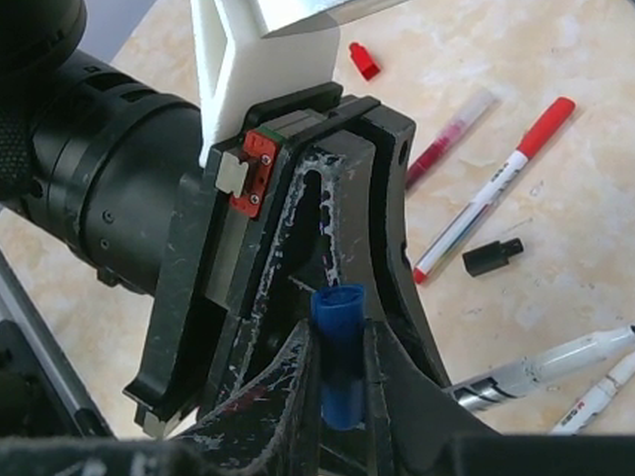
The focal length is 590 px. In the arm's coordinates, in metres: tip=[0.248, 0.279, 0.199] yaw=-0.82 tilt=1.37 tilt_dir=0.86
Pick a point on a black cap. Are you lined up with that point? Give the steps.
Black cap: pixel (490, 258)
Spot straight below the gripper: (519, 441)
Error right in the picture ≈ -0.002 m
Error up in the picture ≈ 0.099 m
Picture right, in the arm's axes = (cos(yaw), sin(yaw)) = (cos(-0.82), sin(-0.82)) = (0.682, -0.731)
Picture up, in the arm's axes = (-sin(yaw), cos(yaw)) = (0.731, 0.682)
Move = error right × picture right + error up × picture up = -0.002 × (0.682, -0.731) + 0.099 × (0.731, 0.682) = (0.071, 0.069) m
New position = tip + move = (0.248, 0.279) + (0.071, 0.069) = (0.319, 0.348) m
Distance to move = √(0.071² + 0.069²) = 0.099 m
Lined up (within 0.02 m)? 0.099 ≥ 0.02, so no
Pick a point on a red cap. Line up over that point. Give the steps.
Red cap: pixel (360, 57)
Spot straight below the gripper: (519, 441)
Error right in the picture ≈ -0.080 m
Error up in the picture ≈ 0.280 m
Picture right, in the arm's axes = (cos(yaw), sin(yaw)) = (cos(-0.82), sin(-0.82)) = (0.682, -0.731)
Picture up, in the arm's axes = (-sin(yaw), cos(yaw)) = (0.731, 0.682)
Move = error right × picture right + error up × picture up = -0.080 × (0.682, -0.731) + 0.280 × (0.731, 0.682) = (0.150, 0.249) m
New position = tip + move = (0.248, 0.279) + (0.150, 0.249) = (0.398, 0.528) m
Distance to move = √(0.150² + 0.249²) = 0.291 m
Already lined up (within 0.02 m)? 0.291 ≥ 0.02, so no
